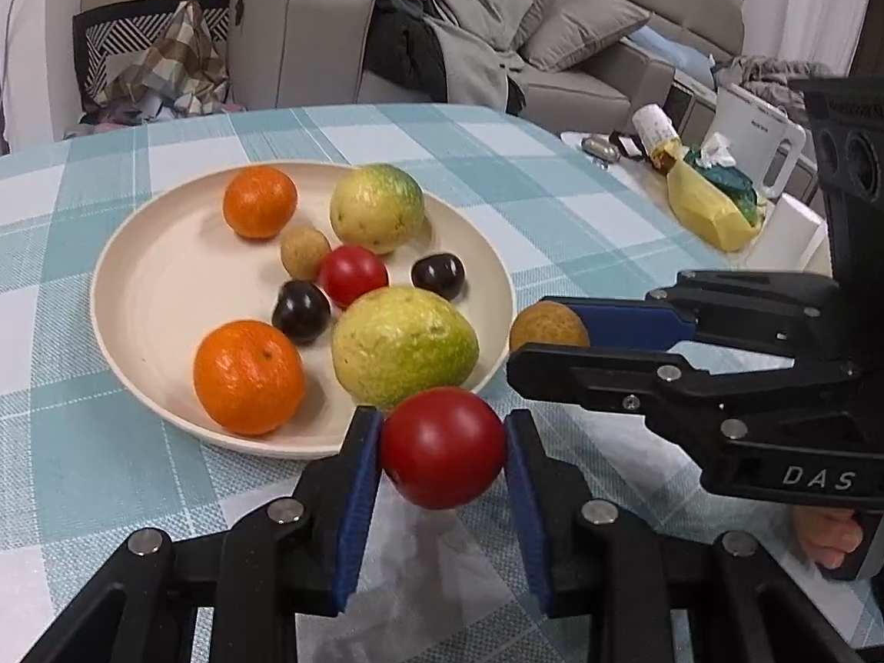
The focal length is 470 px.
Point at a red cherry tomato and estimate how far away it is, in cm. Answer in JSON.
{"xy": [442, 448], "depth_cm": 10.3}
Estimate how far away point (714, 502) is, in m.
0.18
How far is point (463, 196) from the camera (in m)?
0.34
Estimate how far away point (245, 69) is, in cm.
103.6
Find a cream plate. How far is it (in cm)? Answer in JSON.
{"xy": [148, 278], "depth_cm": 19.8}
